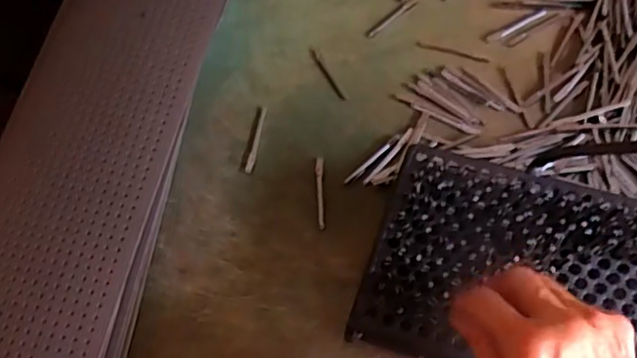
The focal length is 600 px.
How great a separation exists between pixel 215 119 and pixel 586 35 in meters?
0.35

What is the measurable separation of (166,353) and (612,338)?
0.31 meters

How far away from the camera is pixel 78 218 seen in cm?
47.6

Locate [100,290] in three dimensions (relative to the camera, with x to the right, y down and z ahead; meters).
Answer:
(-0.160, 0.083, 0.451)

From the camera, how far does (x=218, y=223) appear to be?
0.50 meters

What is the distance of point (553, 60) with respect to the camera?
0.54 meters

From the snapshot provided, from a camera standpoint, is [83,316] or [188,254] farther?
[188,254]

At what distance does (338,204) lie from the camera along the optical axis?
0.50 meters

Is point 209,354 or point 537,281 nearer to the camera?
point 537,281

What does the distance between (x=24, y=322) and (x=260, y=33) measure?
1.082 feet

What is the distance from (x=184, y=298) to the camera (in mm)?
470

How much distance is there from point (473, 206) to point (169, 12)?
0.33 m

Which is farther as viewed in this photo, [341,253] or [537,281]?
[341,253]

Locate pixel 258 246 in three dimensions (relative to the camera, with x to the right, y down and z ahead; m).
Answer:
(-0.049, 0.055, 0.491)

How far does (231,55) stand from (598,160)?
346mm

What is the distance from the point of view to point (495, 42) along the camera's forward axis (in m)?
0.56

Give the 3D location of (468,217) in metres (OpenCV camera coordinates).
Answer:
(0.100, 0.025, 0.392)

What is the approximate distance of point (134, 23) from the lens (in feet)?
1.81

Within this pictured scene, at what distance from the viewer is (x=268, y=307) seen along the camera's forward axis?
0.46 meters

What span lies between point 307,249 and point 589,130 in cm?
25.8

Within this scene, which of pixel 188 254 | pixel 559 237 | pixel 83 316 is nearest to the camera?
pixel 559 237

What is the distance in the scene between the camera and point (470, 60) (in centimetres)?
55.4

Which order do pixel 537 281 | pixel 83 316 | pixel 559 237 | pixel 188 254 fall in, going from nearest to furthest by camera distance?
pixel 537 281
pixel 559 237
pixel 83 316
pixel 188 254
